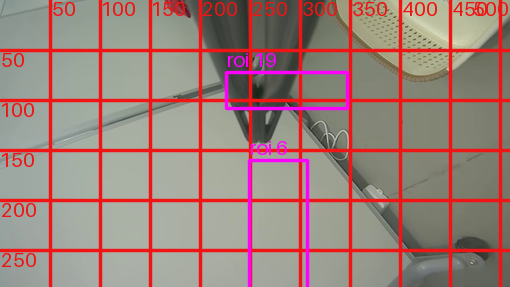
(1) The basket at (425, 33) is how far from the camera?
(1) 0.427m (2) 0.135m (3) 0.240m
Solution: (1)
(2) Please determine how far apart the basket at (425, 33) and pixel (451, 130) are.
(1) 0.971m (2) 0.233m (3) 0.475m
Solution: (2)
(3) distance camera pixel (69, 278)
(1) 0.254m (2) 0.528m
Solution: (2)
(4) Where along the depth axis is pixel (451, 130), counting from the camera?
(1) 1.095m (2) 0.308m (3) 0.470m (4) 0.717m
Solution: (3)
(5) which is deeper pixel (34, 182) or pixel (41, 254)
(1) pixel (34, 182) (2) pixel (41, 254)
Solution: (1)
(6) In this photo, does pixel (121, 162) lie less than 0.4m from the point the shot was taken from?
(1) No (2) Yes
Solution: (1)
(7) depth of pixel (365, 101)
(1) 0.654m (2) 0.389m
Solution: (1)
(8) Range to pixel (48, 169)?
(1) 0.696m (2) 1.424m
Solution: (1)
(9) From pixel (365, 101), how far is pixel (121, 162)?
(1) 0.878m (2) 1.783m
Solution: (1)
